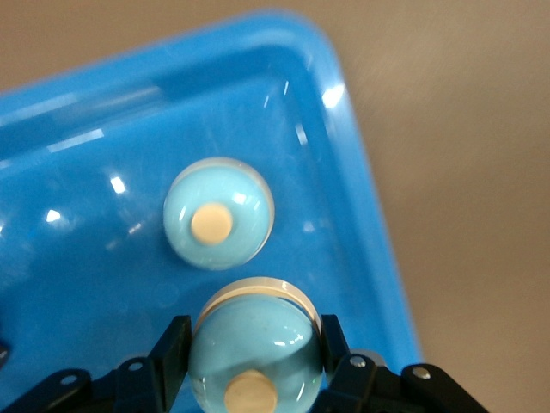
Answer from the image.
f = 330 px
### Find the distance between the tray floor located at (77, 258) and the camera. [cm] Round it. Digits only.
20

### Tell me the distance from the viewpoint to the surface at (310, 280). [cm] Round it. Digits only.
21

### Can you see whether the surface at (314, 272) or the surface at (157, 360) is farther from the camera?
surface at (314, 272)

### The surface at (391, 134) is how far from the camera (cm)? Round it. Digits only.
21

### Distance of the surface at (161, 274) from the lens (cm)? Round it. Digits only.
21

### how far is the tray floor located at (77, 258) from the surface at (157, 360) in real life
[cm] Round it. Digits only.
12

